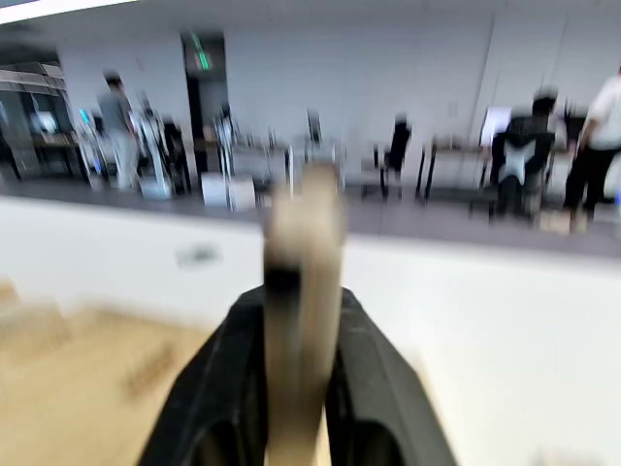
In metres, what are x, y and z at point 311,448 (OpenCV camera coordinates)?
(0.001, 0.045, 0.069)

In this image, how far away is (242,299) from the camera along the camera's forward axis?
0.075 m

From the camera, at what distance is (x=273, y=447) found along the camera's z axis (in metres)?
0.069

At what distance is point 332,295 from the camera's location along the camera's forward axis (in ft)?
0.199

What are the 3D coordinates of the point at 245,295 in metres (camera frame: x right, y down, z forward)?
(-0.016, 0.011, 0.077)

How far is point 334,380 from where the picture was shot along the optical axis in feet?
0.202

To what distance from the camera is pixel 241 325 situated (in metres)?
0.067

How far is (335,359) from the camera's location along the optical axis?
0.063 metres

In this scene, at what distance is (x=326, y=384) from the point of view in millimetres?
64

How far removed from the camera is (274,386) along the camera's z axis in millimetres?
64

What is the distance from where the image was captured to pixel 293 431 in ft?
0.221

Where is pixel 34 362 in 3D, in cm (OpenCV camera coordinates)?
(-16.4, 6.5, 17.5)
